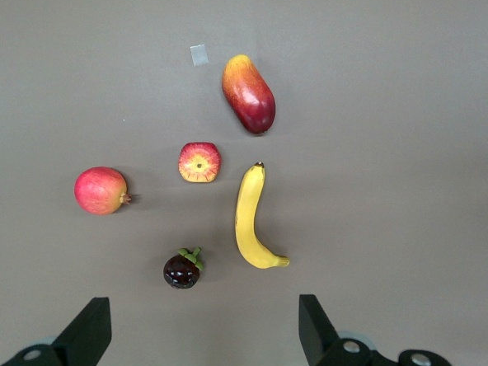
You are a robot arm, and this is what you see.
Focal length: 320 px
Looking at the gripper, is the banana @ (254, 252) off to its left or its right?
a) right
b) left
a)
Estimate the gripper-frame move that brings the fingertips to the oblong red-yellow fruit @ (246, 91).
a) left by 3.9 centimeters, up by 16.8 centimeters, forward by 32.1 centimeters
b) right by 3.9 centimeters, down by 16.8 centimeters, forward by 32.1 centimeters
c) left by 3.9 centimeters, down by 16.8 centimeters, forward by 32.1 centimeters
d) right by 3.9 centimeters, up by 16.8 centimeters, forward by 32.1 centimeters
d)
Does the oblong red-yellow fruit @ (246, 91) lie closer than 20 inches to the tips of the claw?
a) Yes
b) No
a)
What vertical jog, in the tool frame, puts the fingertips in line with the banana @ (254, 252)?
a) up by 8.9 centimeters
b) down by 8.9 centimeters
b)
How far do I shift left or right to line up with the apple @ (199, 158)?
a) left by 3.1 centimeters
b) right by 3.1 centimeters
a)
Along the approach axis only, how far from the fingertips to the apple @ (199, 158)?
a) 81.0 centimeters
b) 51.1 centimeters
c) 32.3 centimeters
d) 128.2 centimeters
c)
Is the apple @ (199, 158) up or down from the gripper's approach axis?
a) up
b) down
a)
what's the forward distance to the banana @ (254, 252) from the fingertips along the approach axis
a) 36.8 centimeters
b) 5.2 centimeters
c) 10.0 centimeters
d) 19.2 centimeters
a)
